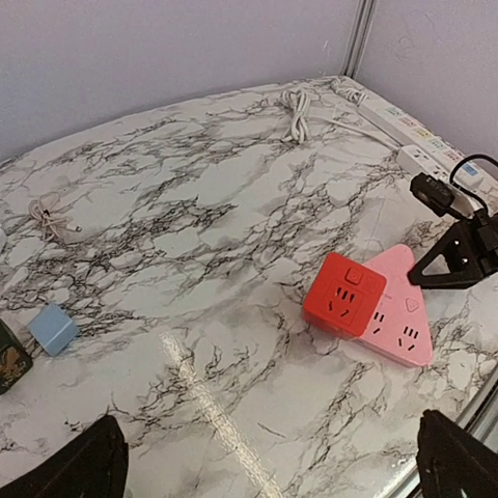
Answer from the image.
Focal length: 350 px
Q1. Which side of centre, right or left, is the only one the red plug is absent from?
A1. Left.

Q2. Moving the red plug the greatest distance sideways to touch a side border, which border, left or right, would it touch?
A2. Left.

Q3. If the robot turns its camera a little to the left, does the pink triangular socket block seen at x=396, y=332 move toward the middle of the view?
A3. No.

